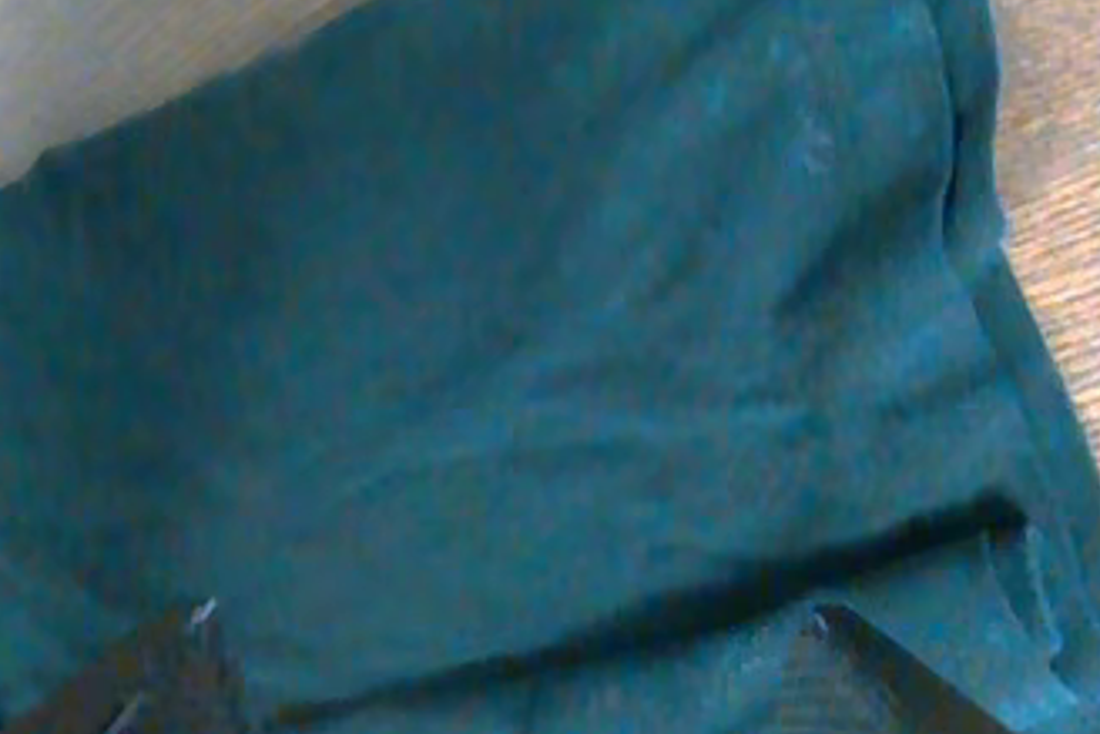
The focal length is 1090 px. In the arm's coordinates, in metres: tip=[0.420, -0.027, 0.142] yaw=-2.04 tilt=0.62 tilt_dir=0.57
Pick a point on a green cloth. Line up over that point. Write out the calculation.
Green cloth: at (487, 350)
Spot straight below the gripper: (888, 358)
Offset right in the picture ≈ -0.097 m
Offset up in the picture ≈ -0.011 m
Picture right, in the arm's axes = (cos(yaw), sin(yaw)) = (cos(-2.04), sin(-2.04)) = (-0.452, -0.892)
Picture up, in the arm's axes = (-sin(yaw), cos(yaw)) = (0.892, -0.452)
Move = offset right · picture right + offset up · picture up = -0.097 · (-0.452, -0.892) + (-0.011) · (0.892, -0.452) = (0.034, 0.091) m
Goal = tip + move = (0.420, -0.027) + (0.034, 0.091) = (0.454, 0.064) m
Length of the move = √(0.034² + 0.091²) = 0.097 m
Lined up to begin with (within 0.02 m)? 0.097 ≥ 0.02, so no
